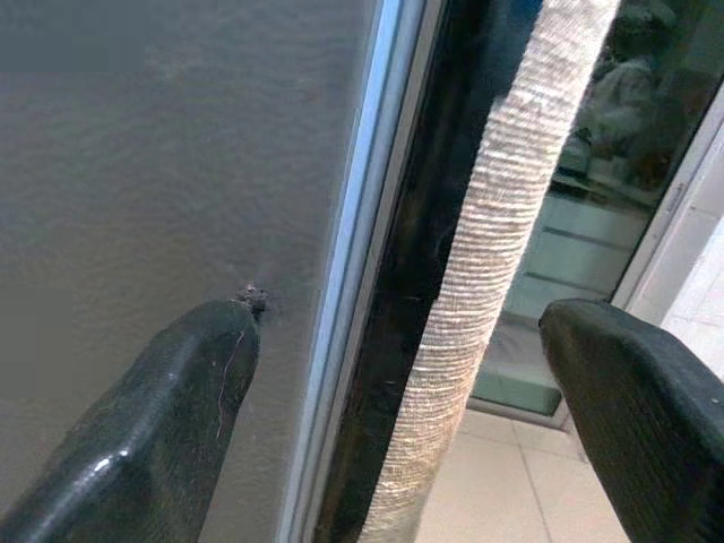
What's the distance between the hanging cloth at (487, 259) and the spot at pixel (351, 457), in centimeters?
6.2

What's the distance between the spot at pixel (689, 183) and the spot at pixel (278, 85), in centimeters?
125.7

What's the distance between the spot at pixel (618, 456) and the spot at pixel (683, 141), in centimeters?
129.0

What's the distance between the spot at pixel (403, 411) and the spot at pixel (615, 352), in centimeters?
4.9

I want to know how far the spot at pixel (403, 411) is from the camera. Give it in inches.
4.1

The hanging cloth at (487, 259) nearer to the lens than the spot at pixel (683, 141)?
yes

